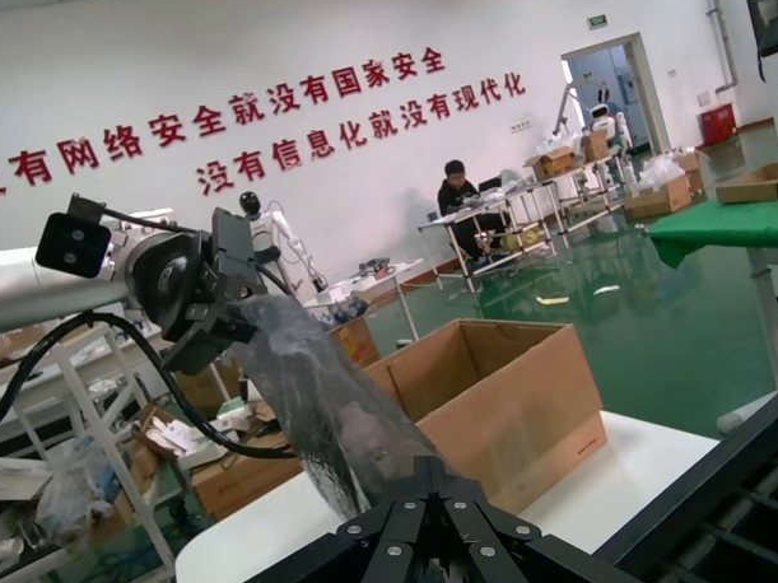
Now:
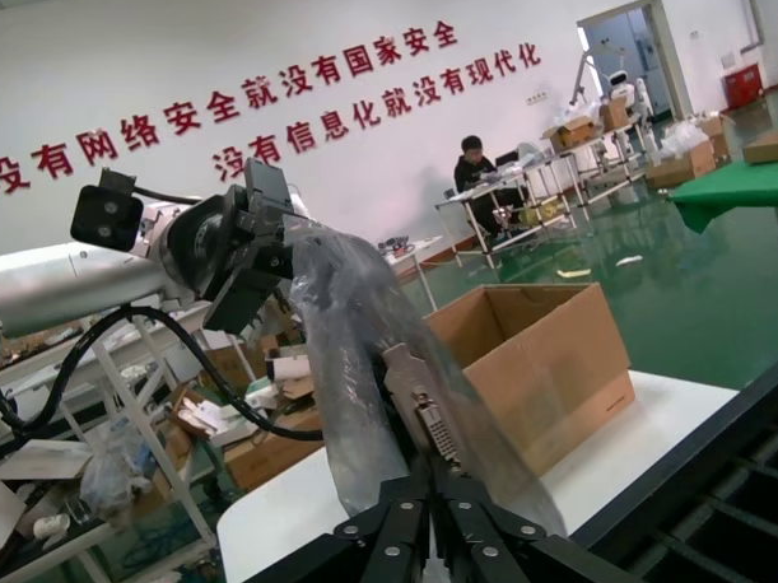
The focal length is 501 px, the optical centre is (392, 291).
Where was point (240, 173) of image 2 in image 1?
[222, 189]
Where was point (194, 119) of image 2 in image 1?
[179, 131]
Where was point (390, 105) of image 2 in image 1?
[376, 126]
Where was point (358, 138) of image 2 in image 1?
[343, 157]
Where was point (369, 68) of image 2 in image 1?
[357, 89]
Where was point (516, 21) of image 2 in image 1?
[502, 51]
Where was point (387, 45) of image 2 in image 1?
[376, 68]
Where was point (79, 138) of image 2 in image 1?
[60, 145]
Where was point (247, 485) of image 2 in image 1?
[215, 509]
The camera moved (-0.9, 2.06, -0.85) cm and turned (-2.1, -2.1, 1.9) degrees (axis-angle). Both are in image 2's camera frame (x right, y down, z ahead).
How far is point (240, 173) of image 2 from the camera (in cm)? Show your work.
In image 1: (222, 189)
Lens distortion: small
Corrected for the turn = (222, 189) rotated by (2.1, 2.1, -1.9) degrees = (237, 176)
Shift in x = 237 − 240 = -3 px, too small to triangulate
Estimated depth ≈ 463.6 cm
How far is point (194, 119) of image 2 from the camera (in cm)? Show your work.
In image 1: (179, 131)
Lens distortion: small
Corrected for the turn = (179, 131) rotated by (2.1, 2.1, -1.9) degrees = (192, 120)
Shift in x = 192 − 194 = -2 px, too small to triangulate
Estimated depth ≈ 447.9 cm
